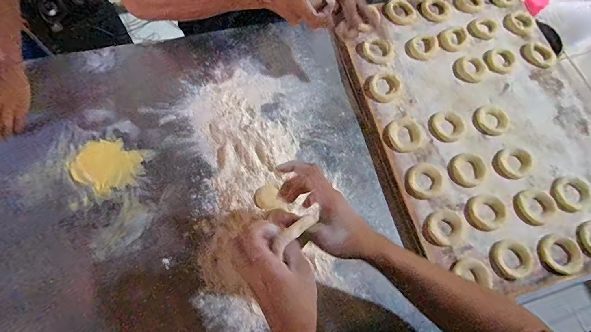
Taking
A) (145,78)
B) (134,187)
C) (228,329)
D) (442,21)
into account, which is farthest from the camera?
(442,21)

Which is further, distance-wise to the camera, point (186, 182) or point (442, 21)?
point (442, 21)

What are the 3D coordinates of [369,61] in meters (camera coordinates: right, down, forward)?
(0.147, -0.209, 0.641)

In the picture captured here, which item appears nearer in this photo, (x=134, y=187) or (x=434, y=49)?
(x=134, y=187)

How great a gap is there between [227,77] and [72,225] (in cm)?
36.5

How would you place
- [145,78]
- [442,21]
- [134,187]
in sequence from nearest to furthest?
[134,187]
[145,78]
[442,21]

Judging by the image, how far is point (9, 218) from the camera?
1.662 ft

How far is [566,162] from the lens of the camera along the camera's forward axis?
22.99 inches

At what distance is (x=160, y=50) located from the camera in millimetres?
626

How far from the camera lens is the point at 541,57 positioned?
661 mm

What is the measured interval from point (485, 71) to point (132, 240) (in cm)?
72.0

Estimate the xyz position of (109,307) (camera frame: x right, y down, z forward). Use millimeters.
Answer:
(-270, 205, 465)

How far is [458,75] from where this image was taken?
0.637 meters

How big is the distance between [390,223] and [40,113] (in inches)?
24.95

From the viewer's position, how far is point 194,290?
49.3 centimetres

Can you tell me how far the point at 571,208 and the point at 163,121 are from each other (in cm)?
72.7

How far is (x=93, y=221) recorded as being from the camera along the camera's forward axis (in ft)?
1.672

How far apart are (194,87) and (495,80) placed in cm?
59.0

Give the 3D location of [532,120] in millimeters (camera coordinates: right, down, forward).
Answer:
(452, -86, 613)

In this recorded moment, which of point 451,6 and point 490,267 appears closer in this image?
point 490,267

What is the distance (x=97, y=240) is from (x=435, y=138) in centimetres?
59.6

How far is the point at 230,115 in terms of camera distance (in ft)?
1.931

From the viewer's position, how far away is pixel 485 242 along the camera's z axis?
0.533 metres
